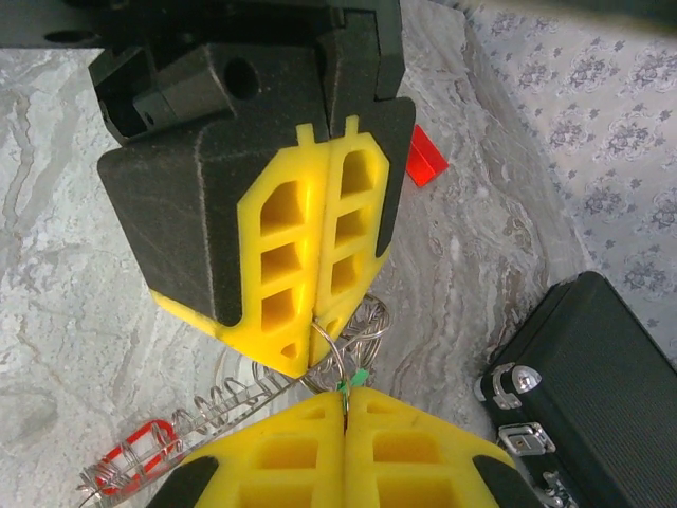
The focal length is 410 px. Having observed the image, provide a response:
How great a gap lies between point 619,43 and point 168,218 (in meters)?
0.684

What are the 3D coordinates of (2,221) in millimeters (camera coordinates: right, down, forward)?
(-213, -21, 259)

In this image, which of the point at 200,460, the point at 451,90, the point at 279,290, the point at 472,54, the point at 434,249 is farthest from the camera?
the point at 472,54

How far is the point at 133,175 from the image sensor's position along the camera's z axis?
79 millimetres

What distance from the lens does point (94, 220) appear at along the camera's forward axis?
285 mm

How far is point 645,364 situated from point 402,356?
24.9cm

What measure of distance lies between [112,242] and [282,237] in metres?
0.253

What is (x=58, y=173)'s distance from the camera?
287 millimetres

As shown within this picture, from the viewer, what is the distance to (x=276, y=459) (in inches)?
2.88

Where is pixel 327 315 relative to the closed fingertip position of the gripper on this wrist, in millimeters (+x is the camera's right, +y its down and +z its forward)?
(-4, -21, 7)

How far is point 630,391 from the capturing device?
37.0cm

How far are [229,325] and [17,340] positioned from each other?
23.3cm

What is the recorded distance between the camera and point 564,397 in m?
0.323

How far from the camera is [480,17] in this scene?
727 millimetres

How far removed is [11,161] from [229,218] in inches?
11.71

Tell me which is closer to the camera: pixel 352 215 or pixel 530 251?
pixel 352 215

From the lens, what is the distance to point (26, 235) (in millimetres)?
262

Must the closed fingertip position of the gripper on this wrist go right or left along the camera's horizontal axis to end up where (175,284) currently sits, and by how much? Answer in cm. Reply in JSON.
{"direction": "left", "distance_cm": 3.5}

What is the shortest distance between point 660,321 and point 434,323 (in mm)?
360

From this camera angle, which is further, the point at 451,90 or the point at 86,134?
the point at 451,90

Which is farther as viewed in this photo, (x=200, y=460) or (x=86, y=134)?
(x=86, y=134)

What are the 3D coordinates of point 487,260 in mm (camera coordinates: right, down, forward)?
(164, 7, 460)

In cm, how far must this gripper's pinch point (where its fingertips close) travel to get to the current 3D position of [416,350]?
28.3

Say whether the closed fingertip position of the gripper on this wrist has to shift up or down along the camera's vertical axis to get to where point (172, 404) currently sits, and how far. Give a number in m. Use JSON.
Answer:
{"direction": "down", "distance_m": 0.060}

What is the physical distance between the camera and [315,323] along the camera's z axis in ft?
0.320

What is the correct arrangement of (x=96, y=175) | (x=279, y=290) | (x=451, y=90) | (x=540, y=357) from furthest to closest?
(x=451, y=90)
(x=540, y=357)
(x=96, y=175)
(x=279, y=290)

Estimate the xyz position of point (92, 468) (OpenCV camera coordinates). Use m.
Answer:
(-0.138, 0.119, 0.228)
